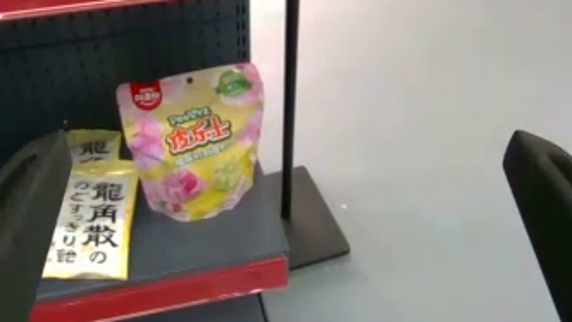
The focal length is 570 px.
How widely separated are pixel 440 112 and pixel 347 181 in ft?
1.436

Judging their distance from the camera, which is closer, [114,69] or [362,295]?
[114,69]

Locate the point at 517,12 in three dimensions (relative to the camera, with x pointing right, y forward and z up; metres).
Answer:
(0.866, 2.211, 0.553)

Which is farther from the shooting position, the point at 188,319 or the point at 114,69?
the point at 188,319

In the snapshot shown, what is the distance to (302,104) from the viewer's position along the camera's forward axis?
1784mm

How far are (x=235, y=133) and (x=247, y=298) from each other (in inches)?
21.88

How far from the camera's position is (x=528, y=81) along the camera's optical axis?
6.397 ft

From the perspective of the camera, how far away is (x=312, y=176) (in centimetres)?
157.8

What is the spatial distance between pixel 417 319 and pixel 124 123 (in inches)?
35.46

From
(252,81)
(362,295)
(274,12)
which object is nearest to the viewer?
(252,81)

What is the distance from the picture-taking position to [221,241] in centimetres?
73.0

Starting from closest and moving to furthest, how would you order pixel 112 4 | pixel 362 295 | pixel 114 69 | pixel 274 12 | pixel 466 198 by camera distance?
pixel 112 4 → pixel 114 69 → pixel 362 295 → pixel 466 198 → pixel 274 12

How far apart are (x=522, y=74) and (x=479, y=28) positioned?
0.264 meters

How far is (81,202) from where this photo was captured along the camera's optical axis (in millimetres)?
734

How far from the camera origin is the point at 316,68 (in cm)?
190.8

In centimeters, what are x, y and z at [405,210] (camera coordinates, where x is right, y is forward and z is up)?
(31.4, 152.1, -13.5)

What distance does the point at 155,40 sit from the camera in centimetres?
80.4

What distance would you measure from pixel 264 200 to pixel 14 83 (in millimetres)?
392

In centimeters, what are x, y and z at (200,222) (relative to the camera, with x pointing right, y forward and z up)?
(-11.4, 75.2, -8.5)

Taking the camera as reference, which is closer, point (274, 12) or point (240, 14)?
point (240, 14)

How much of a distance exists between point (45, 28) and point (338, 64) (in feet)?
4.250

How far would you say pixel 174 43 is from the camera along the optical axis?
817 millimetres

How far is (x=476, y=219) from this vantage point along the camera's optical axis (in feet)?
4.980
